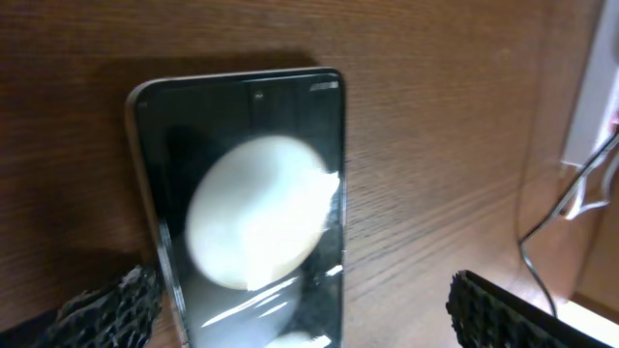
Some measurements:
the phone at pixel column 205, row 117 side-to-side offset from the fingertips: left by 2.8 cm
forward reach from fingertips to the phone: 1.4 cm
wrist frame vert delta from the gripper axis to the phone: up by 4.8 cm
